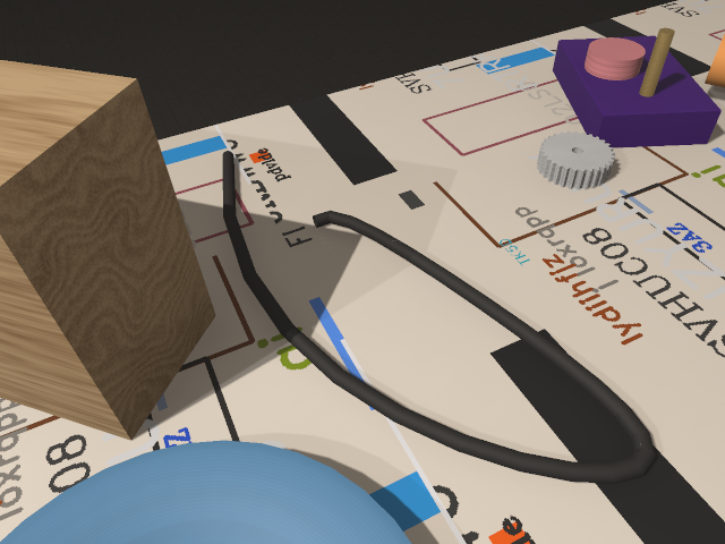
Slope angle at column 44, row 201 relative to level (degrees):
90°
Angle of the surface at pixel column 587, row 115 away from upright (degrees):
0°
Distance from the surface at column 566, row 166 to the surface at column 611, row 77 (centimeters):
8 centimeters
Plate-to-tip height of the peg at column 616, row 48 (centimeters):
1 centimeter
